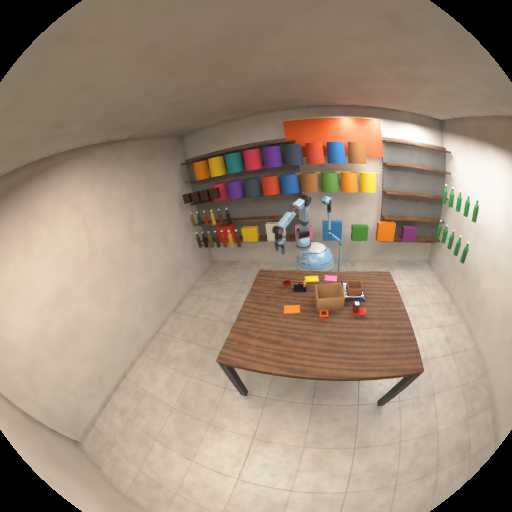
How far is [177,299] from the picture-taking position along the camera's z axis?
2.934 metres

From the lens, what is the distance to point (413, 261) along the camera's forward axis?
2.706 metres

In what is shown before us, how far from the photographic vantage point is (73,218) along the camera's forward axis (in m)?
1.250

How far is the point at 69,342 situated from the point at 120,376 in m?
0.883

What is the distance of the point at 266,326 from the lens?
4.434ft

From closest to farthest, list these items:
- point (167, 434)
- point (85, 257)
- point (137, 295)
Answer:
1. point (167, 434)
2. point (85, 257)
3. point (137, 295)

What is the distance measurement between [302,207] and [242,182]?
4.835 ft

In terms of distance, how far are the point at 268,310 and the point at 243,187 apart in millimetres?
2129

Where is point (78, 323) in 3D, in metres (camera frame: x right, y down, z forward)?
(-1.909, 0.726, 1.258)

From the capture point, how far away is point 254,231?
3.053m

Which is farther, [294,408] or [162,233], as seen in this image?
[162,233]

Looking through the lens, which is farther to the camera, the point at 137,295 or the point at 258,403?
the point at 137,295

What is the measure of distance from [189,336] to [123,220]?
1.769 meters

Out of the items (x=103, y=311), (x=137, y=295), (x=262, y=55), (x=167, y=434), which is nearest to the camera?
(x=262, y=55)

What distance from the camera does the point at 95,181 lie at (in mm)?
1448

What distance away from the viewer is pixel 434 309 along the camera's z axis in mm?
1730

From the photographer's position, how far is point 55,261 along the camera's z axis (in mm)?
1064

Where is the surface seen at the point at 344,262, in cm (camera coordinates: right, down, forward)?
(164.4, 12.1, 319.7)

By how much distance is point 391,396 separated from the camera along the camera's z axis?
0.917 meters

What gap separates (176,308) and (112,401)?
6.050 ft

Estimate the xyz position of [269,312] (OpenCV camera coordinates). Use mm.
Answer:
(110, 462, 1476)

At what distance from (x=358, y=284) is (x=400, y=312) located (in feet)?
1.494

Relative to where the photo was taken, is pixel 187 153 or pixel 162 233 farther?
pixel 187 153
